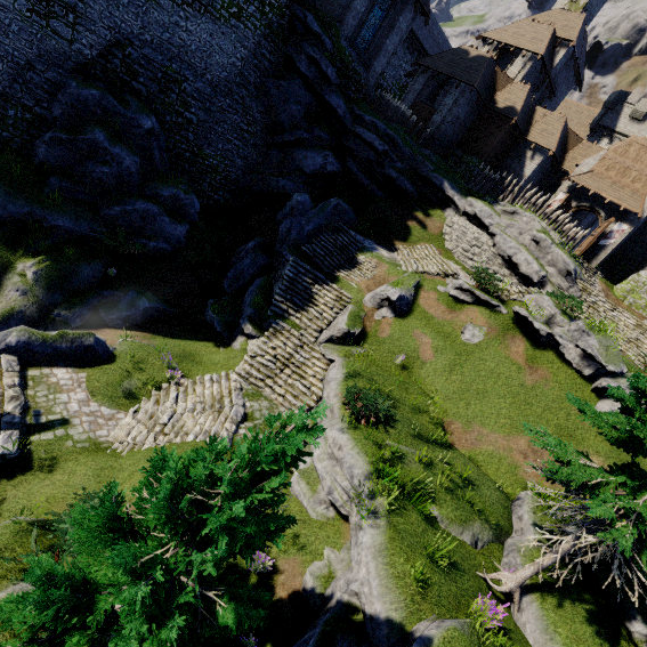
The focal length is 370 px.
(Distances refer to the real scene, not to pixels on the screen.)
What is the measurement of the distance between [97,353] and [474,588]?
1468cm

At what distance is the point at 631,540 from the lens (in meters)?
6.48

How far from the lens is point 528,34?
33.7 metres

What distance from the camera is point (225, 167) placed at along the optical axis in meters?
25.2

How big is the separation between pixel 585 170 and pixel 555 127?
17.8ft

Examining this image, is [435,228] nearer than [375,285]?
No

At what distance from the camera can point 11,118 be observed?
18127 millimetres

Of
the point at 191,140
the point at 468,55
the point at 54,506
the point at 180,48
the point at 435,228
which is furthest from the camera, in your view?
the point at 468,55

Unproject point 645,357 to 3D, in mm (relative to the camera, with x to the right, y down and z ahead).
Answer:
(17910, 1942, 20080)

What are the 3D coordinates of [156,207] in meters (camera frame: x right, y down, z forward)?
(-8.98, -6.23, 20.01)

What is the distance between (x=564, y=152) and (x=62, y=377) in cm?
4084

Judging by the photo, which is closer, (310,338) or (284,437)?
(284,437)

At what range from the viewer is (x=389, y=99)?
28686 mm

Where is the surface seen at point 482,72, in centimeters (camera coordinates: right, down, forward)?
(1271, -2005, 2985)

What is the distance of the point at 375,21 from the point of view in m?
25.7

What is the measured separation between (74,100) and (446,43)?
43.2m

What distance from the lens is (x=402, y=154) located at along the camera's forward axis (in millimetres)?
27134

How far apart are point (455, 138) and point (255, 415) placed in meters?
30.9

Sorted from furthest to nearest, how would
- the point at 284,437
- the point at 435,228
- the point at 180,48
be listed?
the point at 435,228 → the point at 180,48 → the point at 284,437

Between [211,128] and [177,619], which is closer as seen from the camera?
[177,619]

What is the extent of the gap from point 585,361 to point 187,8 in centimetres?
2664

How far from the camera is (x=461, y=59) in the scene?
31431mm

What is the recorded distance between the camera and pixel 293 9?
72.5 feet
